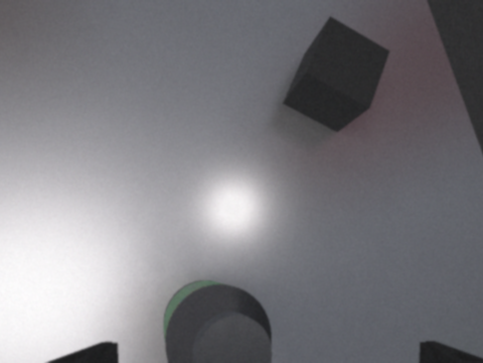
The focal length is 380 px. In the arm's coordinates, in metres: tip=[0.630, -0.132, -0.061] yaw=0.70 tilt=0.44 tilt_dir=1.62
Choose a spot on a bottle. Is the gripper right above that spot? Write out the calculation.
Bottle: pixel (217, 332)
Spot straight below the gripper: (249, 340)
Gap right in the image ≈ -0.012 m
Gap up in the image ≈ 0.004 m
Image right, in the arm's axes = (cos(yaw), sin(yaw)) = (cos(0.70), sin(0.70)) = (0.765, 0.644)
Image up, in the arm's axes = (-sin(yaw), cos(yaw)) = (-0.644, 0.765)
Move = gap right × image right + gap up × image up = -0.012 × (0.765, 0.644) + 0.004 × (-0.644, 0.765) = (-0.012, -0.005) m
Goal = tip + move = (0.630, -0.132) + (-0.012, -0.005) = (0.618, -0.137) m
Distance to move = √((-0.012)² + (-0.005)²) = 0.013 m
Lined up (within 0.02 m)? 0.013 < 0.02, so yes
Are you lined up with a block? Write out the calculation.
Block: pixel (337, 76)
Spot straight below the gripper: (249, 340)
Gap right in the image ≈ 0.075 m
Gap up in the image ≈ 0.157 m
Image right, in the arm's axes = (cos(yaw), sin(yaw)) = (cos(0.70), sin(0.70)) = (0.765, 0.644)
Image up, in the arm's axes = (-sin(yaw), cos(yaw)) = (-0.644, 0.765)
Move = gap right × image right + gap up × image up = 0.075 × (0.765, 0.644) + 0.157 × (-0.644, 0.765) = (-0.044, 0.168) m
Goal = tip + move = (0.630, -0.132) + (-0.044, 0.168) = (0.586, 0.036) m
Distance to move = √((-0.044)² + 0.168²) = 0.174 m
Lined up (within 0.02 m)? 0.174 ≥ 0.02, so no
